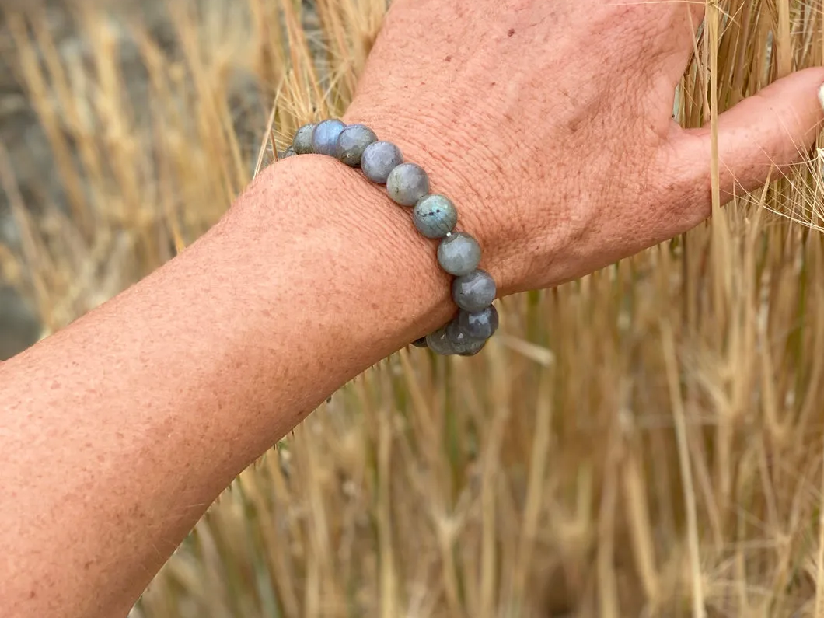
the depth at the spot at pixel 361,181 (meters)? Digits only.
0.397

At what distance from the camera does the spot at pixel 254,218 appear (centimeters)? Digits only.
38.7

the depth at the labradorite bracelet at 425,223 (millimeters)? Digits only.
388

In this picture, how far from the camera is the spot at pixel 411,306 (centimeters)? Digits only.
38.9

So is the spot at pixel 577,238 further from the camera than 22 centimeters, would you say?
Yes.

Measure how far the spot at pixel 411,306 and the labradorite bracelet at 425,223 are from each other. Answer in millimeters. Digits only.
21

